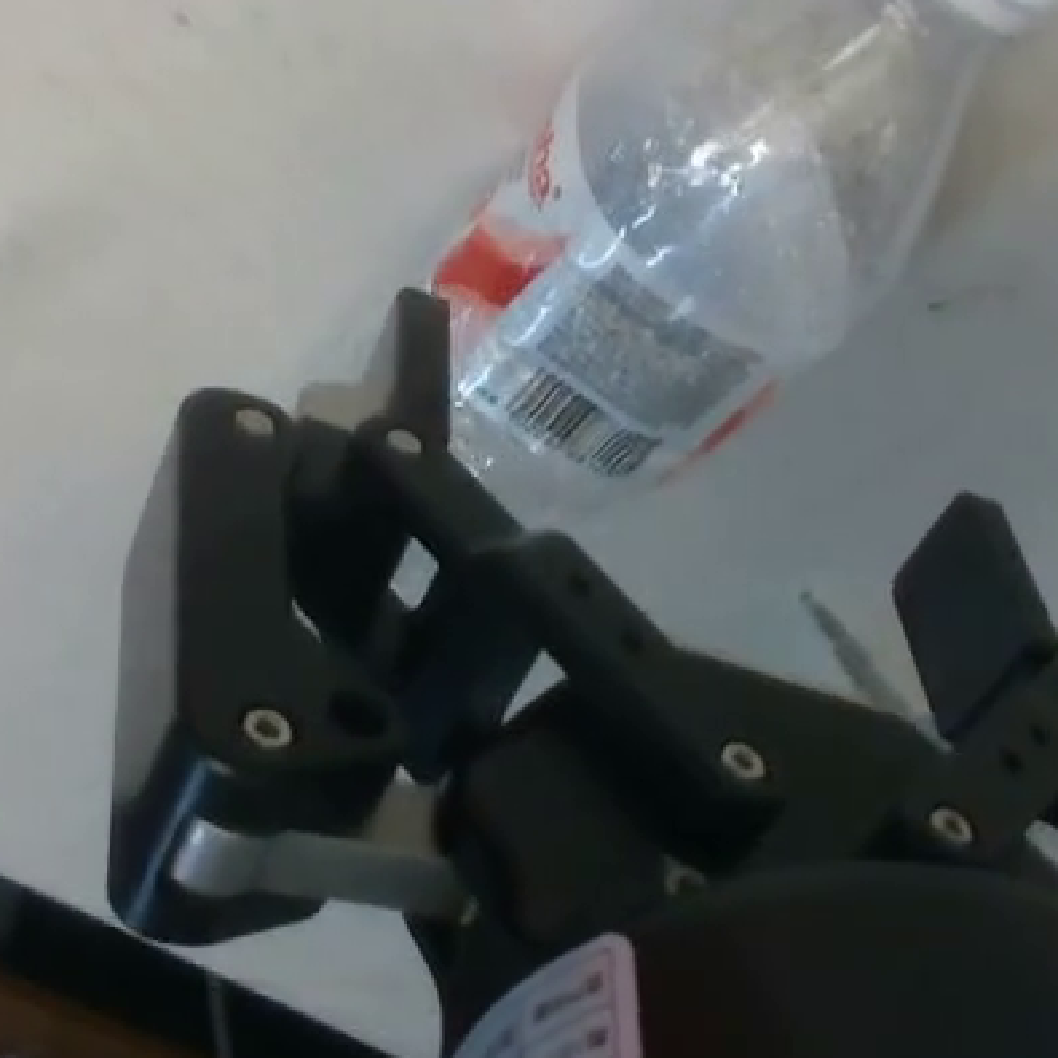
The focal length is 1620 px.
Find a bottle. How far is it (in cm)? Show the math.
Pixel: (721, 242)
Edge pixels: (571, 84), (872, 303)
Apparent size = sqrt((872 - 571)^2 + (303 - 84)^2) = 372 px
True size ≈ 6.3 cm
Distance from the camera = focal length * true size / apparent size = 1620 * 6.3 / 372 = 27.4 cm
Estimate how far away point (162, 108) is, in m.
0.333
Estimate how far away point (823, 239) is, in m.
0.263
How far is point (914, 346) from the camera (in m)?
0.356
